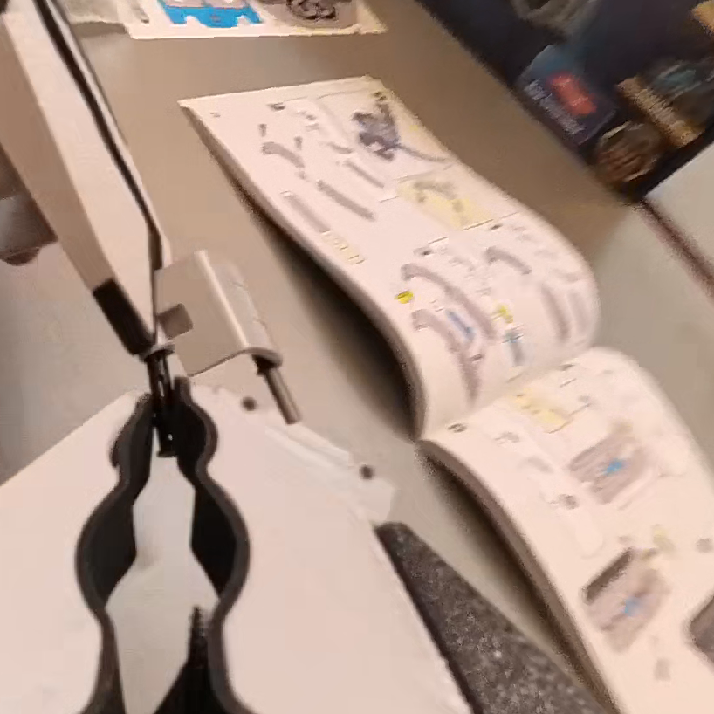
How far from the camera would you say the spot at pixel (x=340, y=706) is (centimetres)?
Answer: 6.9 cm
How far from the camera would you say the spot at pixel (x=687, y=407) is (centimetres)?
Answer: 39.9 cm
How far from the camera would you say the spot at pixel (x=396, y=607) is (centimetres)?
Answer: 8.3 cm
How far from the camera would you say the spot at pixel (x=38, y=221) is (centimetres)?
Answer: 16.5 cm
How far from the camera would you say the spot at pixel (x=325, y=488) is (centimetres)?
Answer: 10.3 cm
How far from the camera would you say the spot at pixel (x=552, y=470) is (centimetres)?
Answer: 29.5 cm
